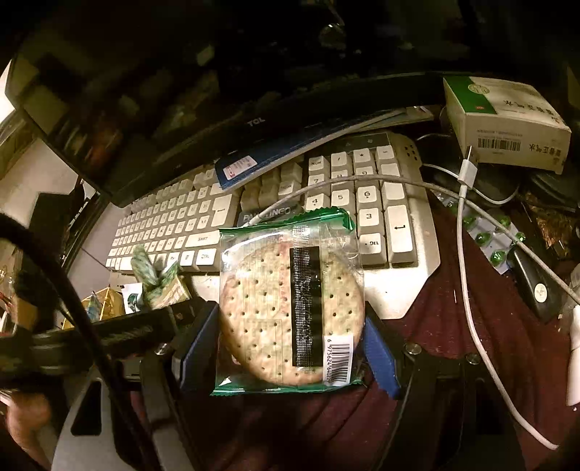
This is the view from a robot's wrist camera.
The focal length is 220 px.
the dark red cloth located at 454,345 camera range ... 8.5 cm
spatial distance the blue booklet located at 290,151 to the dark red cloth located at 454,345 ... 16.1 cm
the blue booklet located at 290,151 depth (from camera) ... 15.1 cm
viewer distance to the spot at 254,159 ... 16.7 cm
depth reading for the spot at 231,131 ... 20.5 cm
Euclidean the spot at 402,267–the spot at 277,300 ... 7.7 cm
